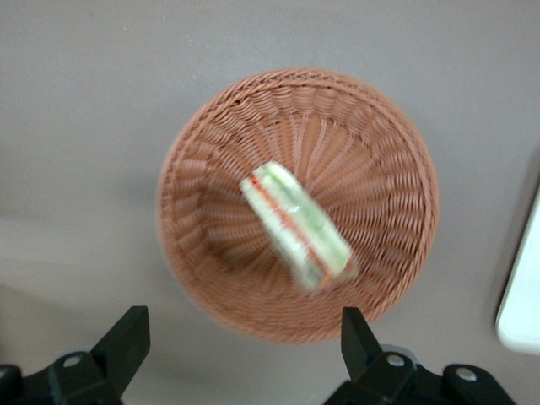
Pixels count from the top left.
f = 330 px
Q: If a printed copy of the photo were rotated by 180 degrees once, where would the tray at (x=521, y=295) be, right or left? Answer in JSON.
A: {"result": "left"}
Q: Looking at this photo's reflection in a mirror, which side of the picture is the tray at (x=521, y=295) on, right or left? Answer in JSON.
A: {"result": "left"}
